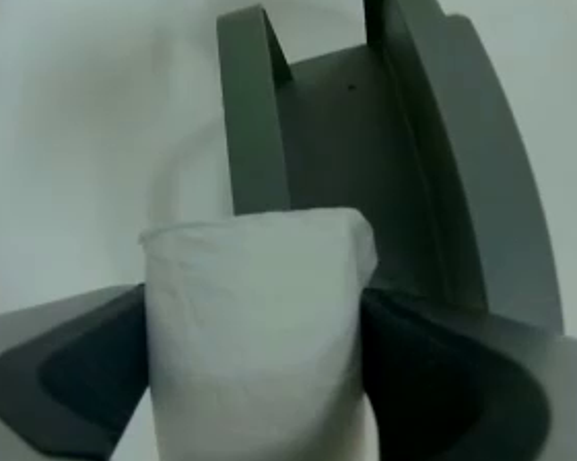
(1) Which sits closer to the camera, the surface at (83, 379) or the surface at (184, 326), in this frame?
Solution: surface at (83, 379)
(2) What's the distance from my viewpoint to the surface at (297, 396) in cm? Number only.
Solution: 8.5
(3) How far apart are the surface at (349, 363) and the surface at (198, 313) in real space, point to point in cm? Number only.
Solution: 4.4
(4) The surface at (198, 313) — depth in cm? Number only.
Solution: 8.2
